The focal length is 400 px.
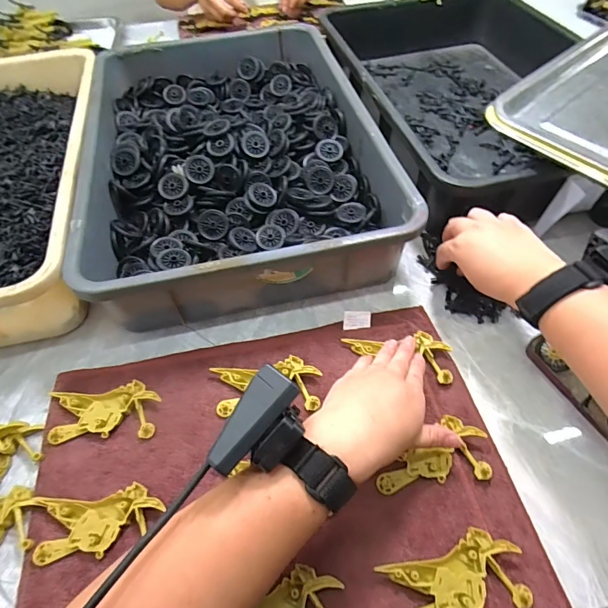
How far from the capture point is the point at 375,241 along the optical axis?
40.2cm

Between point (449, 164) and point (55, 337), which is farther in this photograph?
point (449, 164)

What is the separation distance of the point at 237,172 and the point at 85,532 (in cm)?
41.8

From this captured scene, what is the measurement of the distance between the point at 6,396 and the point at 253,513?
32.6 cm

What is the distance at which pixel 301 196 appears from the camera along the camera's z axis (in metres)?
0.526

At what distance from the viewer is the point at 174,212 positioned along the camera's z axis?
50.9 centimetres

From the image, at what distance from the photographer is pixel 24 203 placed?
0.496m

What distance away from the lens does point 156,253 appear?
18.14 inches

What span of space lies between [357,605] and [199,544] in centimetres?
14.7

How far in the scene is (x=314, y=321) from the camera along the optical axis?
17.69 inches

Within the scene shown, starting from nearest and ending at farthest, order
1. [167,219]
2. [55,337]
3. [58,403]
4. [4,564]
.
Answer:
[4,564], [58,403], [55,337], [167,219]

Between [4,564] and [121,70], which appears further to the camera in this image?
[121,70]

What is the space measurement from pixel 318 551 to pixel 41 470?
10.04 inches

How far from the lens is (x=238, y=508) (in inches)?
9.41

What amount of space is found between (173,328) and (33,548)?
0.224m

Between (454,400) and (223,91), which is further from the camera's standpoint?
(223,91)

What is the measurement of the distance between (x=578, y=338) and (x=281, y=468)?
0.762 feet

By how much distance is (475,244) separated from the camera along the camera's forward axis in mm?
375

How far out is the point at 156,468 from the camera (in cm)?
36.1

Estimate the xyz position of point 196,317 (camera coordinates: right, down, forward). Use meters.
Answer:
(-0.116, 0.014, 0.435)

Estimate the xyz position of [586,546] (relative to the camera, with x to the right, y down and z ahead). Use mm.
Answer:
(225, 193, 320)

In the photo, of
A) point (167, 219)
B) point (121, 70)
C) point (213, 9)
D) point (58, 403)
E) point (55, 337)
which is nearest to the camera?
point (58, 403)

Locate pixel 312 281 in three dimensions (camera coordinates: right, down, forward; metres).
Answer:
(0.009, -0.025, 0.444)
